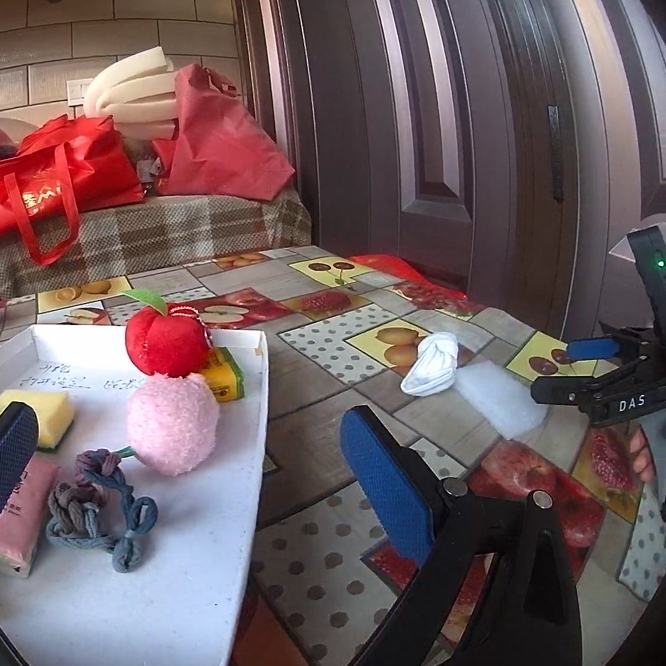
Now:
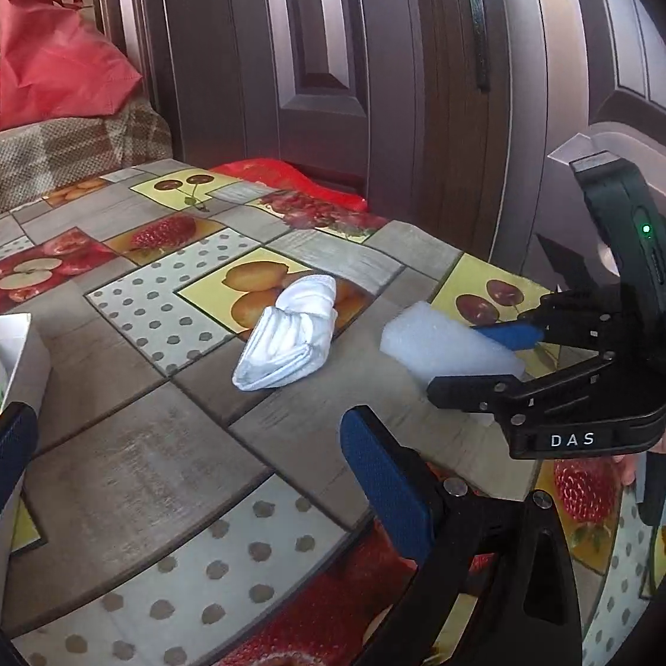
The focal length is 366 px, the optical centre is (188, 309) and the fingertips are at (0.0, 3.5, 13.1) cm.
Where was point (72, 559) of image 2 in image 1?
[305, 477]
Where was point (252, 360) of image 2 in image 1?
[417, 374]
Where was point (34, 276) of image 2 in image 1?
[228, 316]
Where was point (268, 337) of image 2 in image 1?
[428, 361]
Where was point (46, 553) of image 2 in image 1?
[285, 474]
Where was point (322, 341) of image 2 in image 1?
[452, 371]
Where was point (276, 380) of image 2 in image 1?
[426, 389]
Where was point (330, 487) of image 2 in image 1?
[456, 445]
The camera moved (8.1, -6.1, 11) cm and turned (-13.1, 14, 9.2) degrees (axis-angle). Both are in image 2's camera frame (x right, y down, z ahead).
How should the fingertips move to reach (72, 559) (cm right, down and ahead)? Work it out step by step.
Match in image 1: (305, 477)
Lens distortion: too large to triangulate
Depth: about 12.5 cm
Right of the camera: about -5.0 cm
Down from the camera: about 10.8 cm
Offset = (right, down, depth) - fingertips = (-5.0, 10.8, 12.5) - (0.0, 3.5, 13.1) = (-5.0, 7.3, -0.6) cm
Between the fingers? no
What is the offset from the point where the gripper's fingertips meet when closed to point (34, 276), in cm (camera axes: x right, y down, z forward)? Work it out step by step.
Match in image 1: (228, 316)
Lens distortion: too large to triangulate
Depth: about 33.4 cm
Right of the camera: about -15.1 cm
Down from the camera: about -3.3 cm
Offset = (right, down, depth) - fingertips = (-15.1, -3.3, 33.4) - (0.0, 3.5, 13.1) = (-15.1, -6.8, 20.3) cm
Between the fingers? no
